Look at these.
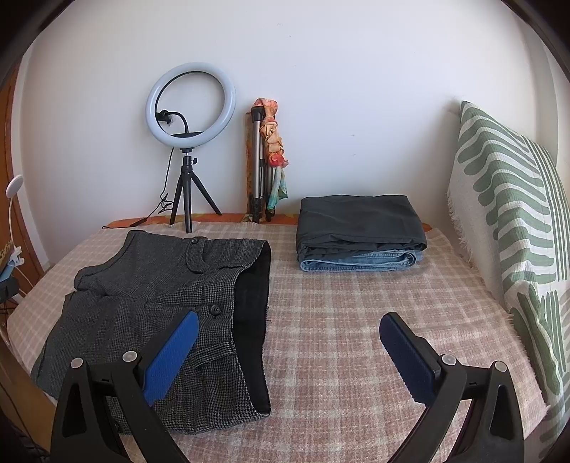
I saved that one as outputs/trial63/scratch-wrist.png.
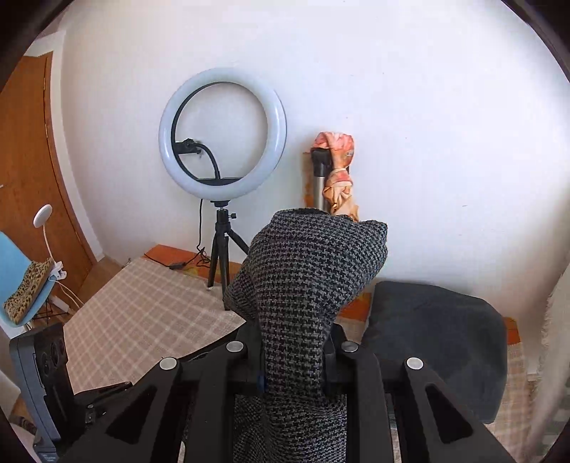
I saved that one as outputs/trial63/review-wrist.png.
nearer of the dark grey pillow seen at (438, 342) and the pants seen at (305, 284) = pants
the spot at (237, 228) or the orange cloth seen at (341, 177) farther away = spot at (237, 228)
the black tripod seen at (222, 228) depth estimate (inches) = 15.7
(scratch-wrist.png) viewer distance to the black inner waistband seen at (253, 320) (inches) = 11.0
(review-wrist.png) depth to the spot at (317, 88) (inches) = 10.4
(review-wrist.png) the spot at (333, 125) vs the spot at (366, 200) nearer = spot at (333, 125)
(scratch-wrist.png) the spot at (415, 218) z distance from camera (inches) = 15.2
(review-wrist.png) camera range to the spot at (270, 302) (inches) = 3.5
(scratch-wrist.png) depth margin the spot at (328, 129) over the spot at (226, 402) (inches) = 14.0
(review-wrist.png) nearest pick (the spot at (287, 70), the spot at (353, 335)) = spot at (287, 70)
